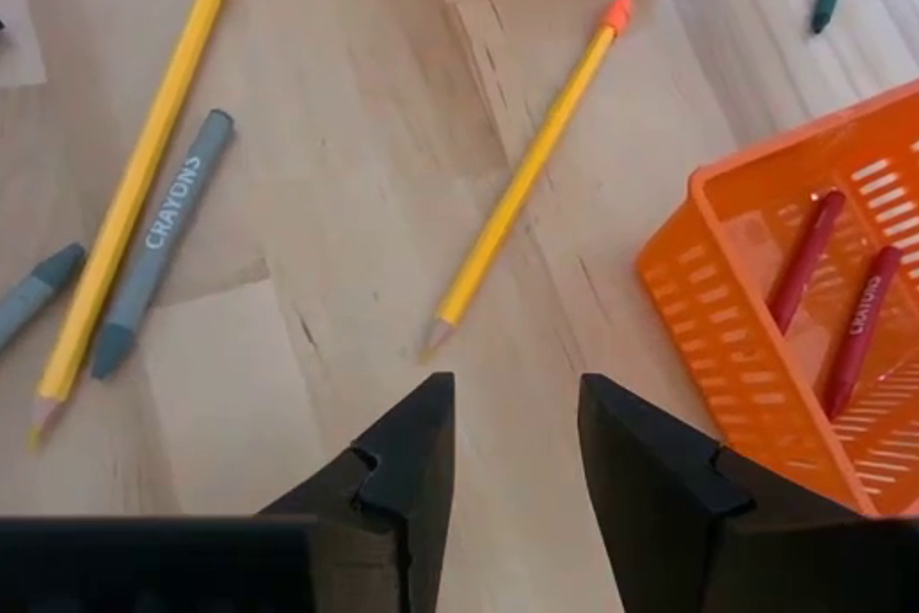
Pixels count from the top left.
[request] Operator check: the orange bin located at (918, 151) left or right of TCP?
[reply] For the orange bin located at (918, 151), it's right.
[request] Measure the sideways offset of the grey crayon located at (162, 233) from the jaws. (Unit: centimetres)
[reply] From here, 10.1 cm to the left.
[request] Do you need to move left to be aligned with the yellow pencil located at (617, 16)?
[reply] No
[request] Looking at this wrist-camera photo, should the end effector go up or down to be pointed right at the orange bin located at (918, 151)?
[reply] Up.
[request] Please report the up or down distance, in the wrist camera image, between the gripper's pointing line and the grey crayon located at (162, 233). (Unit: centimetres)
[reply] Shift 1.4 cm up to line up.
